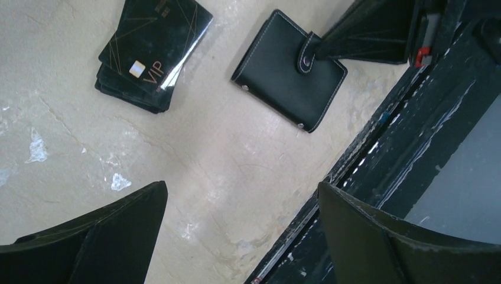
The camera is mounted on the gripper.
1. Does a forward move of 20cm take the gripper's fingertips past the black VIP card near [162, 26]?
Yes.
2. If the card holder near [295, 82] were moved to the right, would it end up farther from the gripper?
Yes.
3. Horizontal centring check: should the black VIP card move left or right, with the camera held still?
right
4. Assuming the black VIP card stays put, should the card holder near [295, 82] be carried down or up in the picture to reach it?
up
